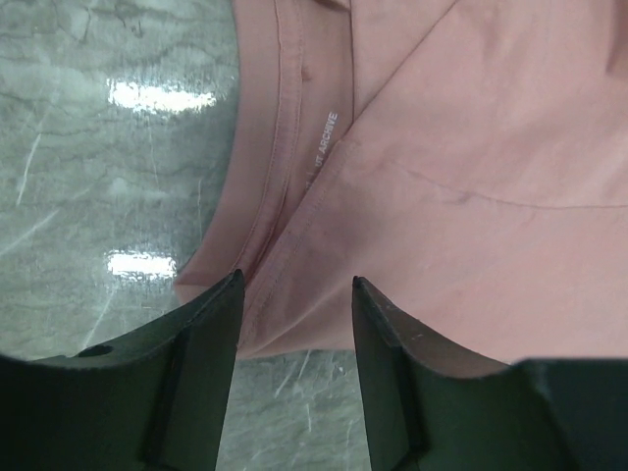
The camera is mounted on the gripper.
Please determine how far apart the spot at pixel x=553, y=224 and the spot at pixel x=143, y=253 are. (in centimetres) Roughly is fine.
22
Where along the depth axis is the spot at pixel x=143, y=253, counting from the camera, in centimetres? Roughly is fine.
18
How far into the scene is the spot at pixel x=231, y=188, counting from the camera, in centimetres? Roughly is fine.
18
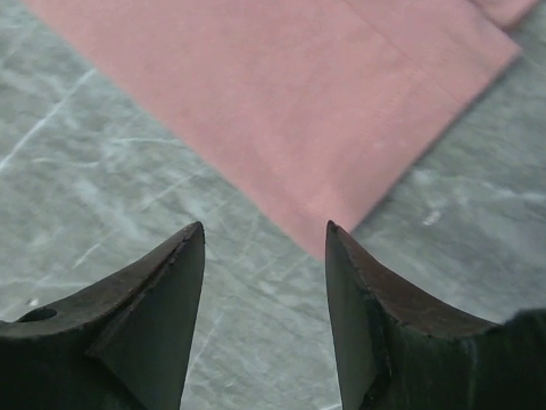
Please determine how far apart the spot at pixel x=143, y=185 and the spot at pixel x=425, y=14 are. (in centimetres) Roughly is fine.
17
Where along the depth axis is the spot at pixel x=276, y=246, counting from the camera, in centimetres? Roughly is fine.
24
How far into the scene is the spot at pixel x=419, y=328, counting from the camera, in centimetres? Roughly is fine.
7
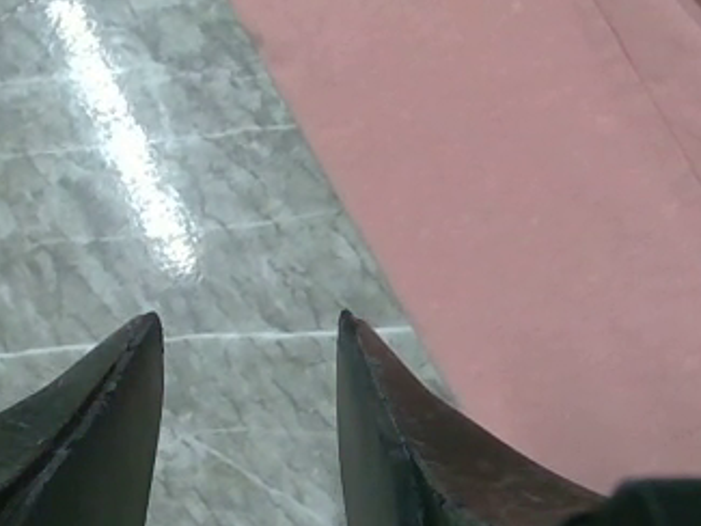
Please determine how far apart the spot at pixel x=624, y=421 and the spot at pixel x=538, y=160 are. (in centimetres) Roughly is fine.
9
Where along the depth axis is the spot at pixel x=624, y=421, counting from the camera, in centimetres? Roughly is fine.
28
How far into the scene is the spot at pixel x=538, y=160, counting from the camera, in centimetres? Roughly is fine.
29
